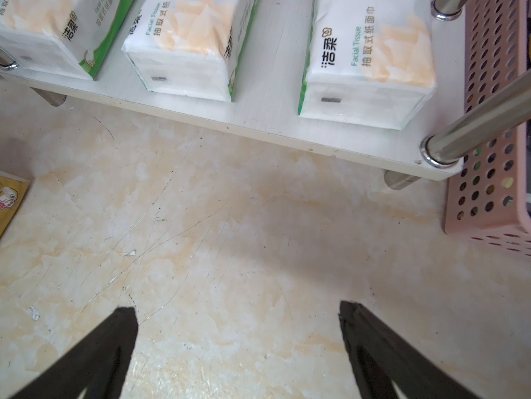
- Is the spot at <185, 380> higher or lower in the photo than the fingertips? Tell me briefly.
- In the photo, the spot at <185, 380> appears lower than the fingertips.
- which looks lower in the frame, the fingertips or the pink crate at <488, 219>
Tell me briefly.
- The fingertips are lower in the frame.
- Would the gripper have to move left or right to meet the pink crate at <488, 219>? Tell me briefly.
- Right, I think.
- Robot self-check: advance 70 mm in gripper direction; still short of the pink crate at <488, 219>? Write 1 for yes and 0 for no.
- 1
